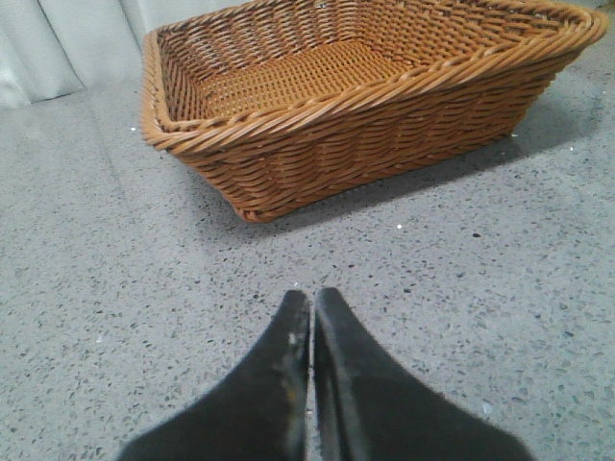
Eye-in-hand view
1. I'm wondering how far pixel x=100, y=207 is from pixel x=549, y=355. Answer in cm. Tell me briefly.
Around 26.6 cm.
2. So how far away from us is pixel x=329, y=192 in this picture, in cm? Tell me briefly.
That's 25.7 cm.
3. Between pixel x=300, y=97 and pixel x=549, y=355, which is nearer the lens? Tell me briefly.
Pixel x=549, y=355 is in front.
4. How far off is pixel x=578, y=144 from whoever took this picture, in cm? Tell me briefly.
Estimated at 26.6 cm.
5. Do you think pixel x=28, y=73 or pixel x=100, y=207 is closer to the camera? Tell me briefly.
Should be pixel x=100, y=207.
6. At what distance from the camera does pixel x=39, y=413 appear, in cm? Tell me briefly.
I'd estimate 17.6 cm.
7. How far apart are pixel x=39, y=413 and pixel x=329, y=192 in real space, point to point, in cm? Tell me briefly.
Roughly 16.1 cm in a straight line.
